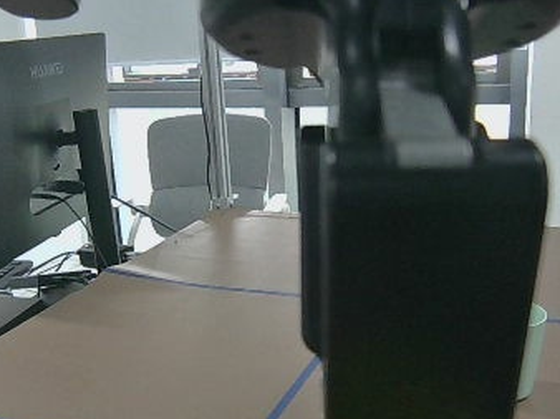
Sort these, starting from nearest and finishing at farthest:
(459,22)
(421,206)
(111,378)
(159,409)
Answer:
(421,206) < (459,22) < (159,409) < (111,378)

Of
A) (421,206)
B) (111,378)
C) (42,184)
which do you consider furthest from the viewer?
(42,184)

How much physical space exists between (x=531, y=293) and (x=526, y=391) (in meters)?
0.69

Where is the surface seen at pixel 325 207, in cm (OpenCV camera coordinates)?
(0.6, 0.0, 10.5)

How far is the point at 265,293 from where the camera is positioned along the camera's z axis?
1.04 m

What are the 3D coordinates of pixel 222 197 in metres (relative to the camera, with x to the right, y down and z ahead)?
(-0.107, -0.021, 1.437)

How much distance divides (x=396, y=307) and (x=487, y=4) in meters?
0.07

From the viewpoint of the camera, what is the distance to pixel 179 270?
1141 mm

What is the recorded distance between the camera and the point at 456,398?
0.12 metres

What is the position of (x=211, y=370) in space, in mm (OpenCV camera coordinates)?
(-75, 176, 830)

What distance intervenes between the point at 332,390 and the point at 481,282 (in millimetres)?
30

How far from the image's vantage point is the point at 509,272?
0.10m

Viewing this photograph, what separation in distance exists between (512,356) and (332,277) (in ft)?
0.09

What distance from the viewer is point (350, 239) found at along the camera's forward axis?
10.4 cm

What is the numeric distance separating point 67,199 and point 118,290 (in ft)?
0.88

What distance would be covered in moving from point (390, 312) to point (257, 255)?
1.09 m

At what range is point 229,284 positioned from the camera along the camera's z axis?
1.08 meters

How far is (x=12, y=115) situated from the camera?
3.626 feet

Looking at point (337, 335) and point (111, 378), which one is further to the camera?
point (111, 378)

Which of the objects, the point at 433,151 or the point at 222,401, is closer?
the point at 433,151

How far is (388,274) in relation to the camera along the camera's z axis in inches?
4.17

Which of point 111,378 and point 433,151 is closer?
point 433,151

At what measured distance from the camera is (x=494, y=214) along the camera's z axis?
102 millimetres
